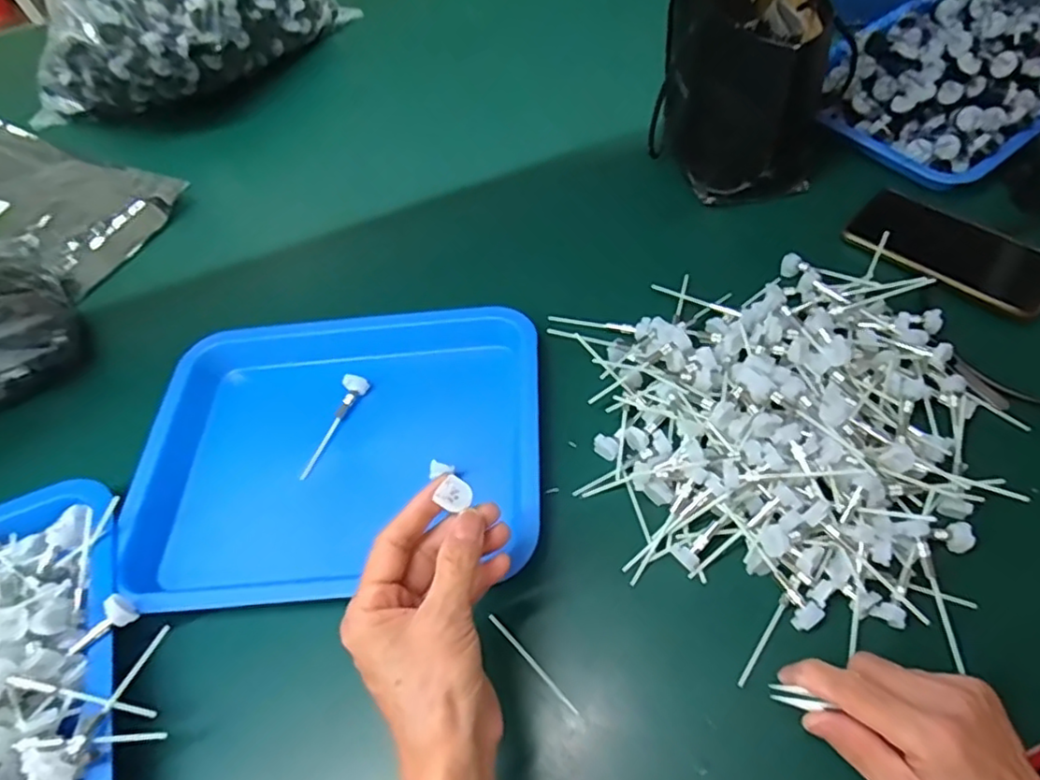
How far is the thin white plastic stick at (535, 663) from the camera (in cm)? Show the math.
Endpoints: (489, 614), (579, 716)
Actual size ≈ 8.2 cm
Size in pixels = √((579 − 489)² + (716 − 614)²) = 136 px
Focal length ≈ 630 px
Distance = focal length × actual size ÷ size in pixels = 630 × 8.2 ÷ 136 = 38.0 cm
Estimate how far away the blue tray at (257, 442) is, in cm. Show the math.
Endpoints: (125, 495), (540, 460)
Actual size ≈ 30.7 cm
Size in pixels = √((540 − 125)² + (495 − 460)²) = 416 px
Distance = focal length × actual size ÷ size in pixels = 630 × 30.7 ÷ 416 = 46.5 cm
